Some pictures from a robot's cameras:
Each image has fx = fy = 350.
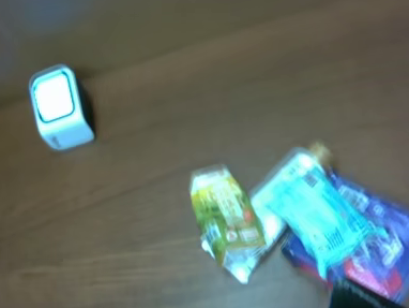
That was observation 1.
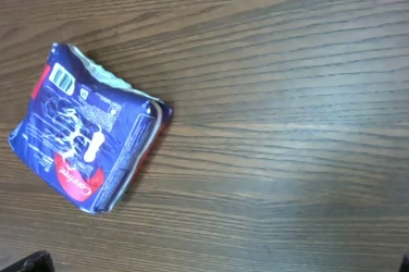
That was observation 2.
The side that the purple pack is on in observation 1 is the right.
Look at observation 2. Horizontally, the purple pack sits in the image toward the left.
